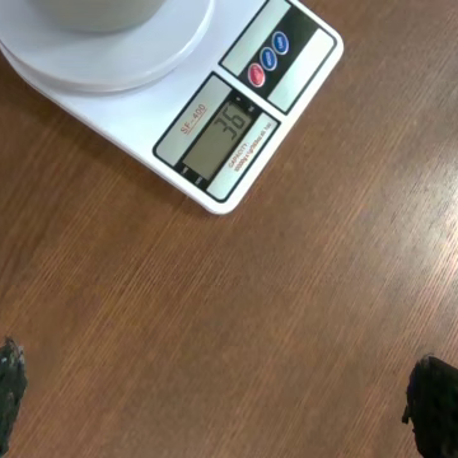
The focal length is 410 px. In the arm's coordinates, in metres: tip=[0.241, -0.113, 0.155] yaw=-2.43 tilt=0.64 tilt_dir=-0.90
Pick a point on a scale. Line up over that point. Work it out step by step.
Scale: pixel (192, 87)
Going straight down, the gripper lands at: (214, 330)
Offset right in the picture: about -0.015 m
Offset up in the picture: about 0.153 m
Picture right, in the arm's axes = (cos(yaw), sin(yaw)) = (cos(-2.43), sin(-2.43)) = (-0.757, -0.653)
Picture up, in the arm's axes = (-sin(yaw), cos(yaw)) = (0.653, -0.757)
Move = offset right * picture right + offset up * picture up = -0.015 * (-0.757, -0.653) + 0.153 * (0.653, -0.757) = (0.111, -0.106) m
Target = tip + move = (0.241, -0.113) + (0.111, -0.106) = (0.352, -0.219) m
Distance to move = sqrt(0.111^2 + (-0.106)^2) = 0.153 m
Lined up before moving (within 0.02 m)? 0.153 >= 0.02, so no
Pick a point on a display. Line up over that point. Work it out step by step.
Display: pixel (227, 129)
Going straight down, the gripper lands at: (214, 330)
Offset right in the picture: about 0.007 m
Offset up in the picture: about 0.126 m
Picture right, in the arm's axes = (cos(yaw), sin(yaw)) = (cos(-2.43), sin(-2.43)) = (-0.757, -0.653)
Picture up, in the arm's axes = (-sin(yaw), cos(yaw)) = (0.653, -0.757)
Move = offset right * picture right + offset up * picture up = 0.007 * (-0.757, -0.653) + 0.126 * (0.653, -0.757) = (0.077, -0.100) m
Target = tip + move = (0.241, -0.113) + (0.077, -0.100) = (0.318, -0.213) m
Distance to move = sqrt(0.077^2 + (-0.100)^2) = 0.126 m
Lined up before moving (within 0.02 m)? 0.126 >= 0.02, so no
